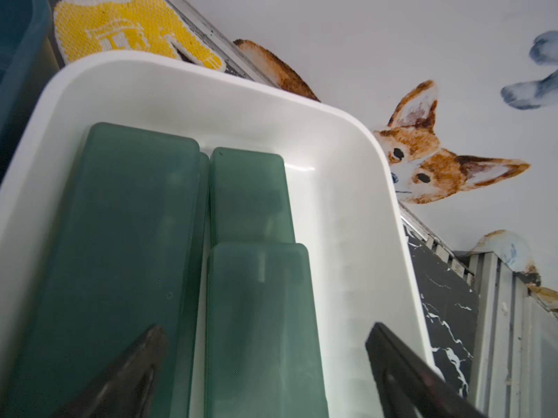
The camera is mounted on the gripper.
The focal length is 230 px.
**Question:** For this image, determine the depth of the surface at (177, 264). Give it in mm. Leave out the unit.
**Answer:** 133

**Question:** The surface at (289, 382) — depth, in mm? Leave out the unit.
**Answer:** 137

**Question:** is the surface at (414, 163) behind the surface at (227, 110) depth-wise
**Answer:** yes

**Question:** Depth estimate for the surface at (344, 101), please. Give it in mm. Leave out the unit.
**Answer:** 310

